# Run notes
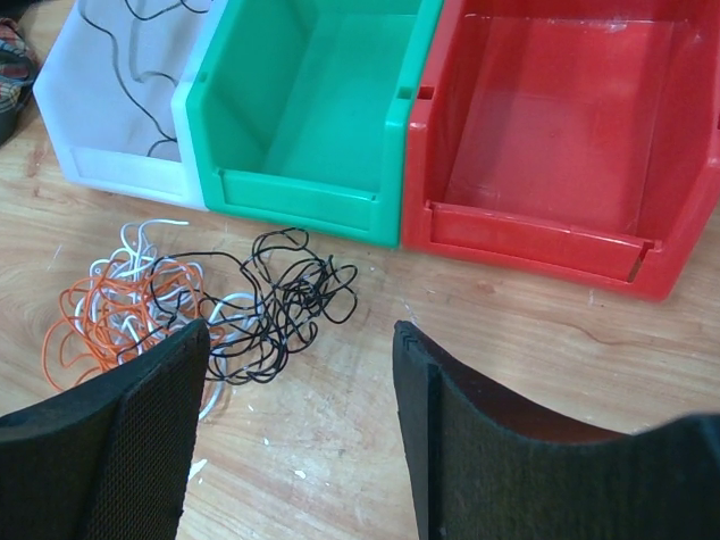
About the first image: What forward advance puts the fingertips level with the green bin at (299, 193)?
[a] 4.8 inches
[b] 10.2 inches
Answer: [a]
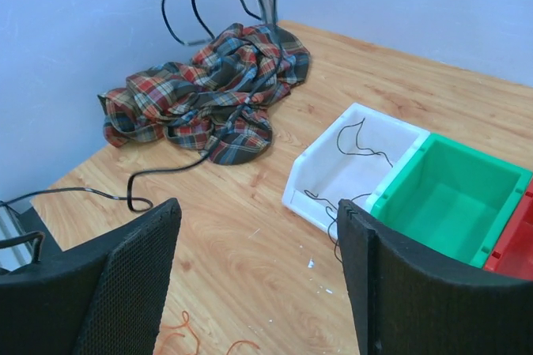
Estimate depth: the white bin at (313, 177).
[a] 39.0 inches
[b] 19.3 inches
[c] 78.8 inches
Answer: [b]
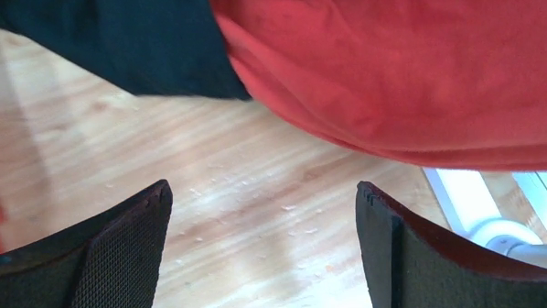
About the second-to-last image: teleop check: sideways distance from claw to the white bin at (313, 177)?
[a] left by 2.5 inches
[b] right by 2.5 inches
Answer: [b]
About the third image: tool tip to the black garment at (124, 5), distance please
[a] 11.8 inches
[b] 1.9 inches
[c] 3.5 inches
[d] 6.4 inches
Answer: [d]
